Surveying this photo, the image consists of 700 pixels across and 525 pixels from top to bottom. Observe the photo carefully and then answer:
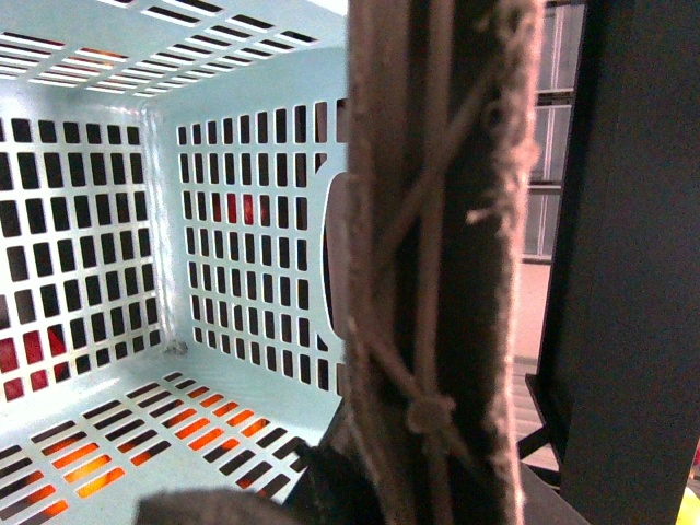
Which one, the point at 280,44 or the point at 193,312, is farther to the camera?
the point at 193,312

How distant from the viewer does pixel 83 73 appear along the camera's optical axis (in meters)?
0.240

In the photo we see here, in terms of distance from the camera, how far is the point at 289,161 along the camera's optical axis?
27.7 cm

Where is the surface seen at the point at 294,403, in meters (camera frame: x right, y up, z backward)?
(-0.040, -0.098, -0.317)

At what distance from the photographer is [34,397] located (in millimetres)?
286

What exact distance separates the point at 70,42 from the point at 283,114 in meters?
0.117

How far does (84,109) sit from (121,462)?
224 millimetres

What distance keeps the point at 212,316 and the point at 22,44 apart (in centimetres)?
20.7

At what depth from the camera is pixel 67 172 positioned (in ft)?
0.920

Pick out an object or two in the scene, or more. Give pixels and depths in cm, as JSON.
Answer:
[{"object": "basket floor", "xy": [111, 416], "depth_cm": 29.9}]

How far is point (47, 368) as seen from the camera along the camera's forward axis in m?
0.291

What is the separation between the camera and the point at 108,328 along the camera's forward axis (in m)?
0.324

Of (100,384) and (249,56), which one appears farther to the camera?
(100,384)

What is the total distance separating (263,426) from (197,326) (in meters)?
0.102

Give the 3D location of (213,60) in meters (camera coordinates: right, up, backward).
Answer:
(-0.074, 0.113, -0.236)

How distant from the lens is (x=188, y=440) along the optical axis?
0.936ft

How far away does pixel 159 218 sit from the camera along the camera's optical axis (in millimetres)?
338
